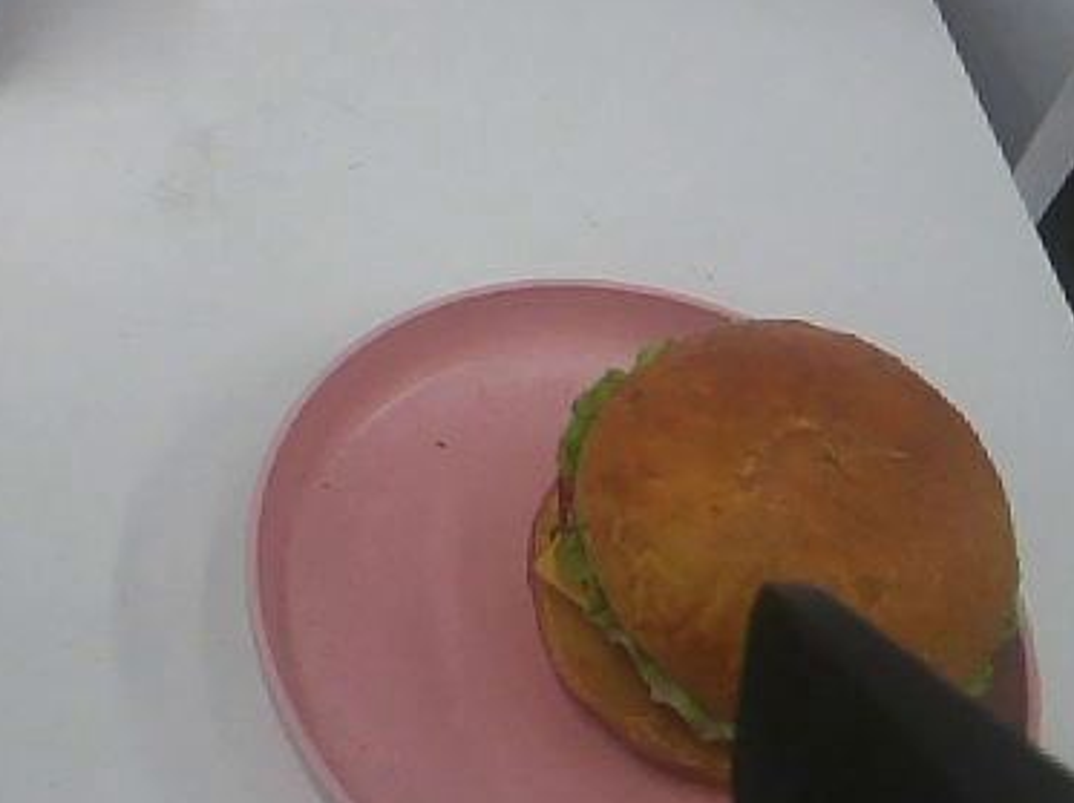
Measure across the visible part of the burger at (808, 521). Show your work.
Real span ≈ 11.1 cm
Edges: (540, 614), (992, 459)
Span in pixels = √((992 − 540)² + (614 − 459)²) = 478 px
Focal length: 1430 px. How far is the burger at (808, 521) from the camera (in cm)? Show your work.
Depth = focal length × real span ÷ span in pixels = 1430 × 11.1 ÷ 478 = 33.2 cm
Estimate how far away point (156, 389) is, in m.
0.442
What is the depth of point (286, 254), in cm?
48.6
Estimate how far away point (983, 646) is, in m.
0.309
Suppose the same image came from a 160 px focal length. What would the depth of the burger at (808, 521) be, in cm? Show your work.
Depth = focal length × real span ÷ span in pixels = 160 × 11.1 ÷ 478 = 3.7 cm
